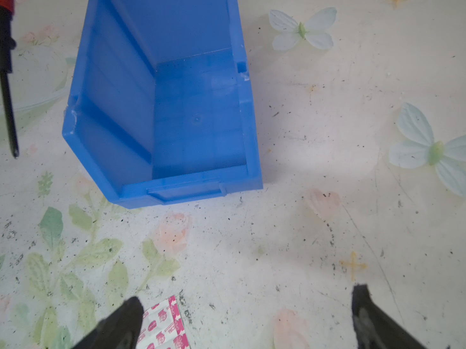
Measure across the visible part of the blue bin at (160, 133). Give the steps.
True size ≈ 15.3 cm
Edge pixels: (68, 101), (249, 80)
Size in the image = √((249 - 68)² + (101 - 80)²) = 182 px
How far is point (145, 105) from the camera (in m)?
0.284
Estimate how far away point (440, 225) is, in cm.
22.0
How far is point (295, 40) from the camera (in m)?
0.320
